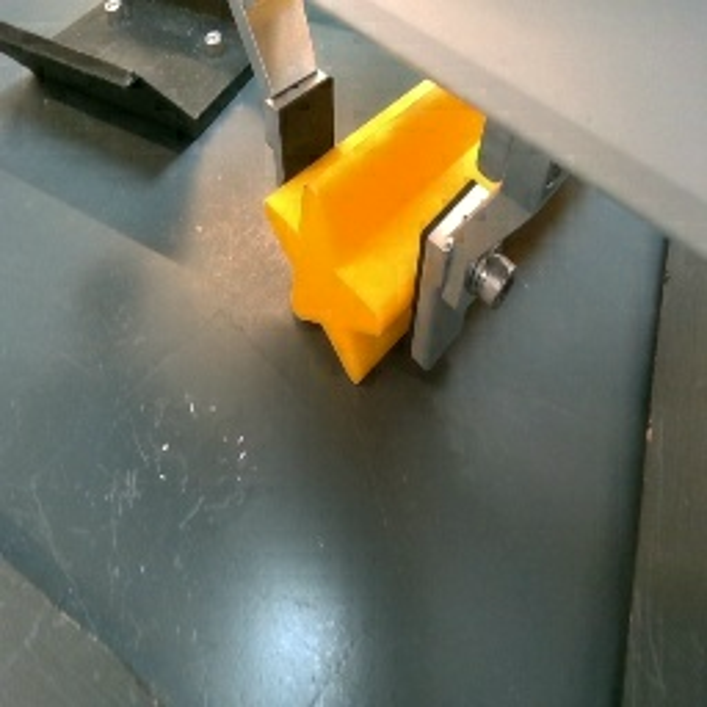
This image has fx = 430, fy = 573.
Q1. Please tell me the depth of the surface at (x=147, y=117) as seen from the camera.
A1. 0.212 meters.

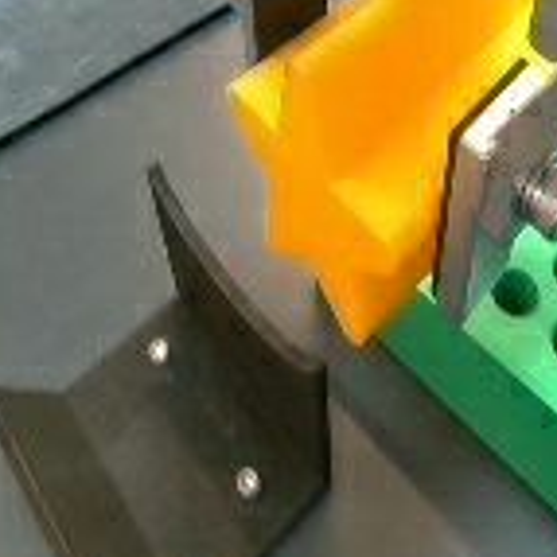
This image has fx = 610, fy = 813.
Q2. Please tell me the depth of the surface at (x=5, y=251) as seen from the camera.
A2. 0.381 meters.

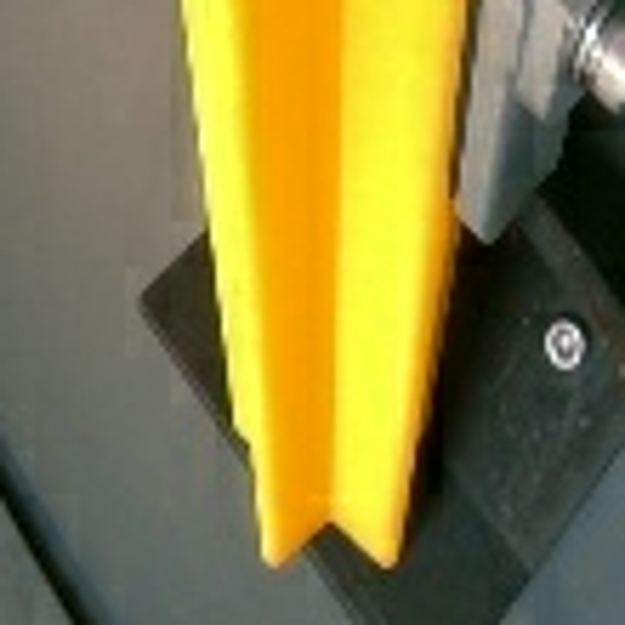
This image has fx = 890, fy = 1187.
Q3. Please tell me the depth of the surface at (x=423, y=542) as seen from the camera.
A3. 0.243 meters.

